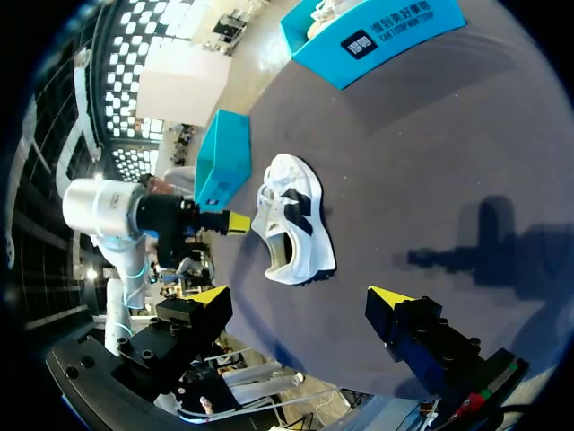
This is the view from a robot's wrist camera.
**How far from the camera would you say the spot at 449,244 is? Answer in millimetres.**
Approximately 196 mm.

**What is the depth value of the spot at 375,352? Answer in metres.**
Approximately 0.263 m.

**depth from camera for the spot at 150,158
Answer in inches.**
Approximately 212.3 in.

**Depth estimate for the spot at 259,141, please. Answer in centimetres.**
Approximately 59.8 cm.

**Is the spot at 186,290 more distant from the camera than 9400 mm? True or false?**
False.

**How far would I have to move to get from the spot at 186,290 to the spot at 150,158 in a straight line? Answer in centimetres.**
Approximately 531.7 cm.

